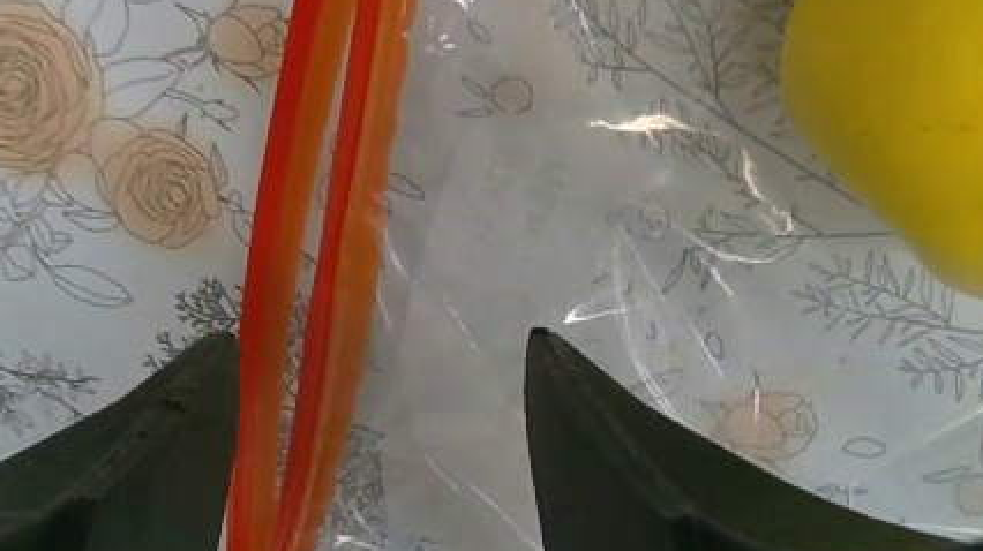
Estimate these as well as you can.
The horizontal offset in the image from the tool tip to the lemon seen at (954, 44) is 0.075 m right.
Depth-wise, along the approach, the lemon seen at (954, 44) lies in front of the fingers by 0.014 m.
